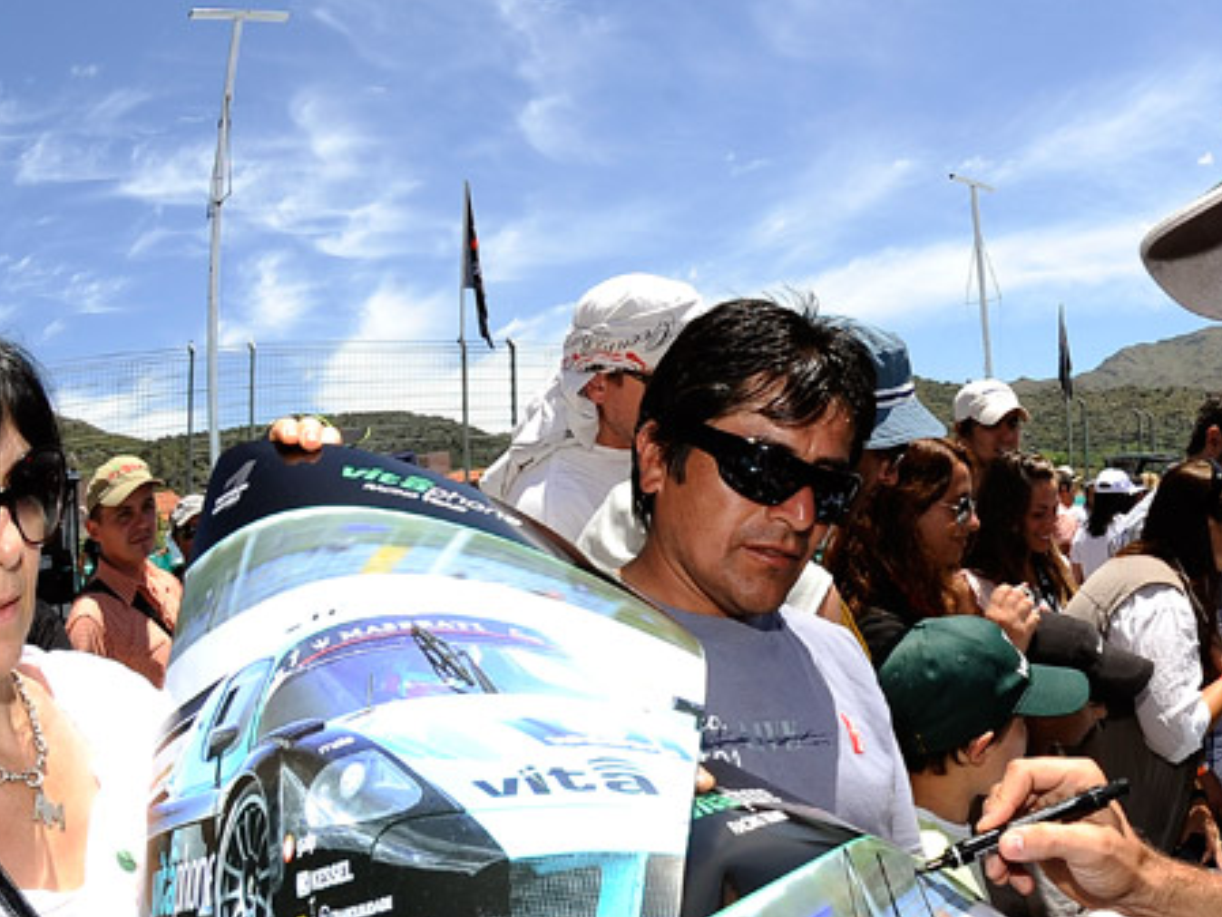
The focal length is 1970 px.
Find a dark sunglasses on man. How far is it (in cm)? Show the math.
Location: (774, 472)
Edges: (676, 436), (853, 502)
Apparent span = sqrt((853 - 676)**2 + (502 - 436)**2) = 189 px
True span ~ 15.3 cm
Depth = focal length * true span / apparent span = 1970 * 15.3 / 189 = 159.5 cm
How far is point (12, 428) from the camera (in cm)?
141.4
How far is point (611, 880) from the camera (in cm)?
83.8
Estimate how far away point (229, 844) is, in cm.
90.4
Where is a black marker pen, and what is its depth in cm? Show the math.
Location: (1041, 814)
Edges: (918, 869), (1128, 785)
Apparent span = sqrt((1128 - 918)**2 + (869 - 785)**2) = 226 px
True span ~ 13.4 cm
Depth = focal length * true span / apparent span = 1970 * 13.4 / 226 = 116.8 cm
